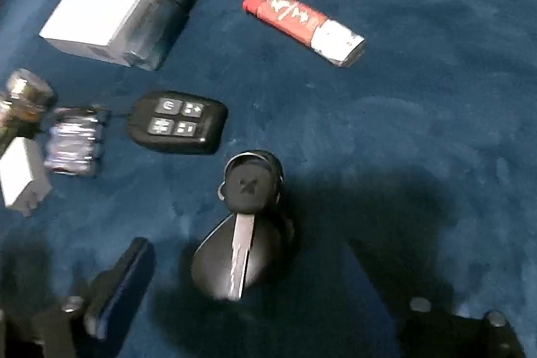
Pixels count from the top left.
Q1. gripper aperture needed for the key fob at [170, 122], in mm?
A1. Something like 34 mm.

